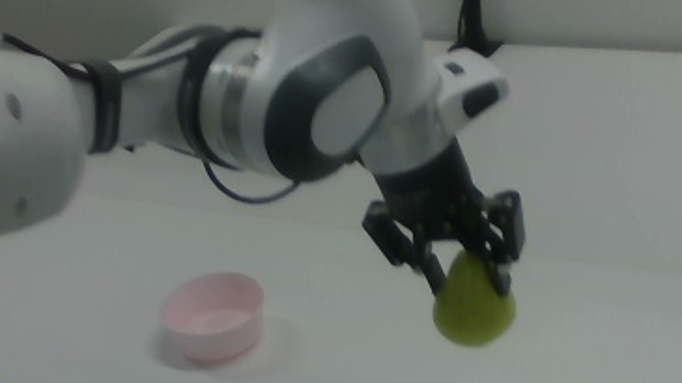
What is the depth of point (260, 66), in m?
0.776
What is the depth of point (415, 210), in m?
0.915
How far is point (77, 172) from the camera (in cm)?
66.1
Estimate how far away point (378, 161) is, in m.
0.879
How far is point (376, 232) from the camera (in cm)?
99.0
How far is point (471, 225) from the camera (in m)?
0.946
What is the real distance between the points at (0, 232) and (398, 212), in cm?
37.4
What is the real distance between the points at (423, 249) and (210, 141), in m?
0.244
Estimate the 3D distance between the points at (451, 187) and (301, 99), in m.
0.194
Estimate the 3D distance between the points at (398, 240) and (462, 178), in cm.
12.1
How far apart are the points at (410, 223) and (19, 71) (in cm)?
42.2
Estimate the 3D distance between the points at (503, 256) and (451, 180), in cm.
9.6
